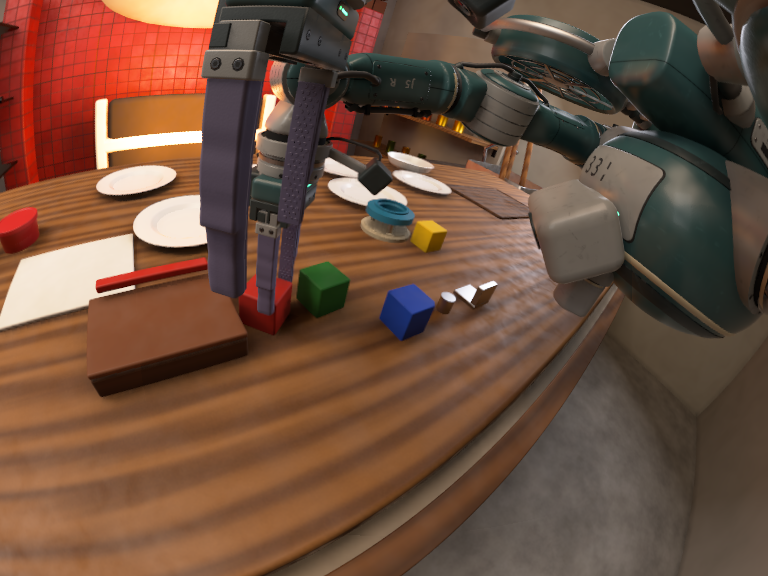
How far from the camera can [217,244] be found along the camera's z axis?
123 mm

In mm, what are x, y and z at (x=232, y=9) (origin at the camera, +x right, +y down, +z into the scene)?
(-58, -107, 77)

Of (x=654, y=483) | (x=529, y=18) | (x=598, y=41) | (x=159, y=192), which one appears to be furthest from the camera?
(x=654, y=483)

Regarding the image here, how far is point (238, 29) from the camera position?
0.073m

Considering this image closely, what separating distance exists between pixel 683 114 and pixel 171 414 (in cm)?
54.8

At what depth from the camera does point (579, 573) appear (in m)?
0.795

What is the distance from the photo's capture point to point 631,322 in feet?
7.716

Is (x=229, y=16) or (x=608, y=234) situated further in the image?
(x=608, y=234)

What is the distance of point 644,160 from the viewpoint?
0.640 feet

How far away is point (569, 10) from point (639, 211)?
11.999 ft

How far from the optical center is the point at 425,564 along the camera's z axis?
32.99 inches

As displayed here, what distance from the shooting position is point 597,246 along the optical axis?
0.226 m

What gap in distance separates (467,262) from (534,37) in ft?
1.524

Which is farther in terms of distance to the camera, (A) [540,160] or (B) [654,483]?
(A) [540,160]

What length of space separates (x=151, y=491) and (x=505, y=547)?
1.359m

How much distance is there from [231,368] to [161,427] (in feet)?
0.336

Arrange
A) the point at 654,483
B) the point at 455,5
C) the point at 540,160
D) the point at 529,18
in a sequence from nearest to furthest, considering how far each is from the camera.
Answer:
1. the point at 455,5
2. the point at 529,18
3. the point at 654,483
4. the point at 540,160

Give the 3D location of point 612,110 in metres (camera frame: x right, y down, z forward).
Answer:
(0.369, -0.286, 0.358)

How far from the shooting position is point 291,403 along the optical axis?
0.967ft

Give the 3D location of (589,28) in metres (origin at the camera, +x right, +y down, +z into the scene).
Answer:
(2.009, -2.537, 1.862)

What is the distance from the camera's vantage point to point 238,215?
4.56 inches

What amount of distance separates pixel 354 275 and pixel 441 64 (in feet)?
1.118
